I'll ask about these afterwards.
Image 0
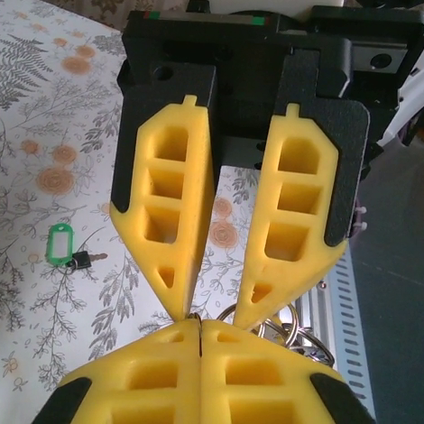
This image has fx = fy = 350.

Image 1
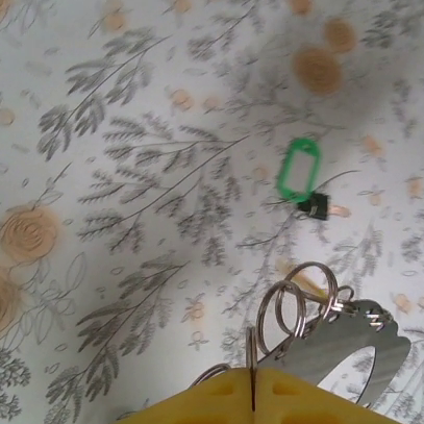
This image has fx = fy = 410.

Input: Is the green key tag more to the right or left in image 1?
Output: Right.
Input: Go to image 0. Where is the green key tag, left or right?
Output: Left.
